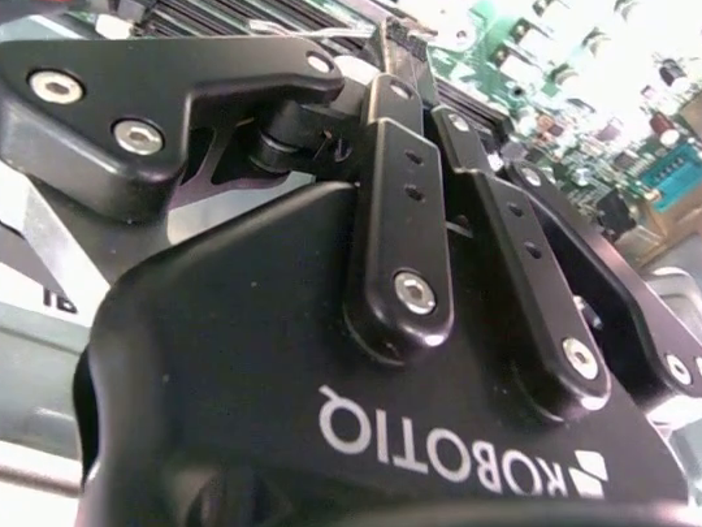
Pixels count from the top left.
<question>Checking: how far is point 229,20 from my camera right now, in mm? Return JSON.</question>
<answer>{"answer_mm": 176}</answer>
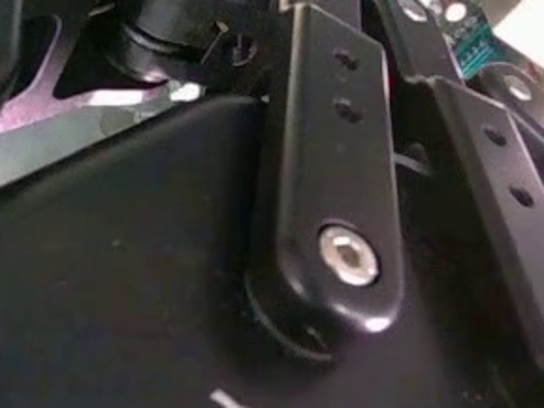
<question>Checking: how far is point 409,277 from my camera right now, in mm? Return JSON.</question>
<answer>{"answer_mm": 79}</answer>
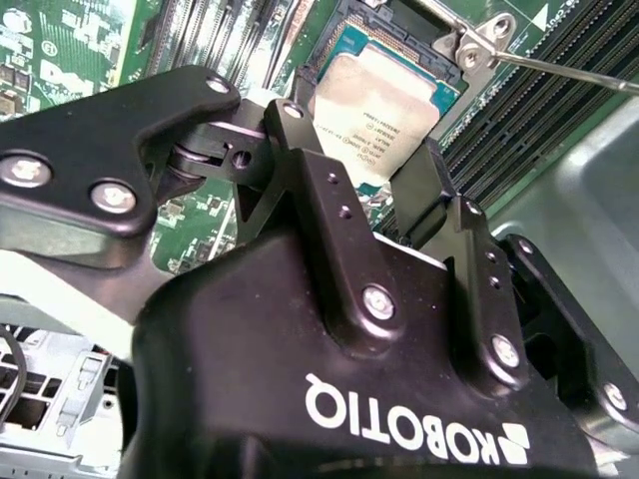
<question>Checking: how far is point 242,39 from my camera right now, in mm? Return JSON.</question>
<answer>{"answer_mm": 139}</answer>
